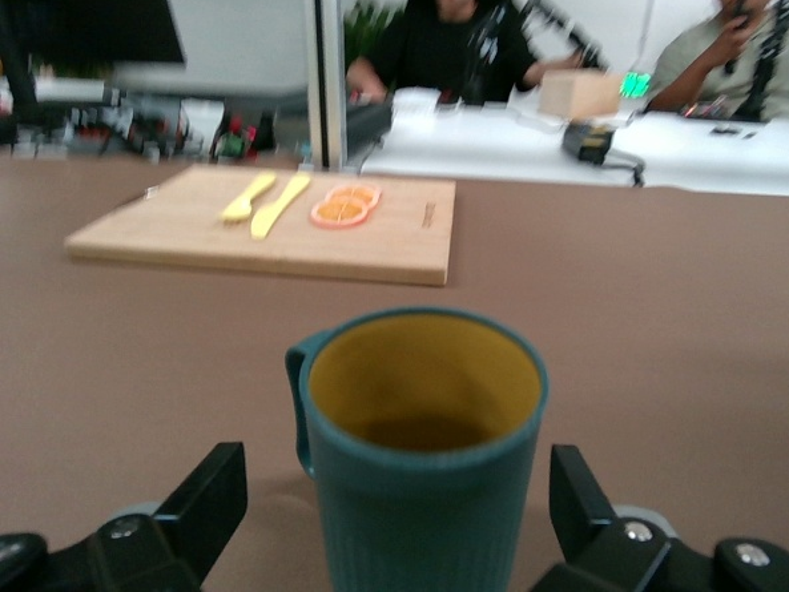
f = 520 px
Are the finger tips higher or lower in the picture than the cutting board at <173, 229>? lower
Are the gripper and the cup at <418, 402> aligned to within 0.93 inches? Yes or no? yes
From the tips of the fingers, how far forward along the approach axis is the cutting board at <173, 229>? approx. 31.0 centimetres
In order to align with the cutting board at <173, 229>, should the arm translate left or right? left
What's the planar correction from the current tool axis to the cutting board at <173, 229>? 22.3 centimetres left / 8.0 centimetres up
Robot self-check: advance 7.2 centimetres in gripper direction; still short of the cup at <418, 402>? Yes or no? no
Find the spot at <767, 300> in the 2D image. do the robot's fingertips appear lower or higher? lower
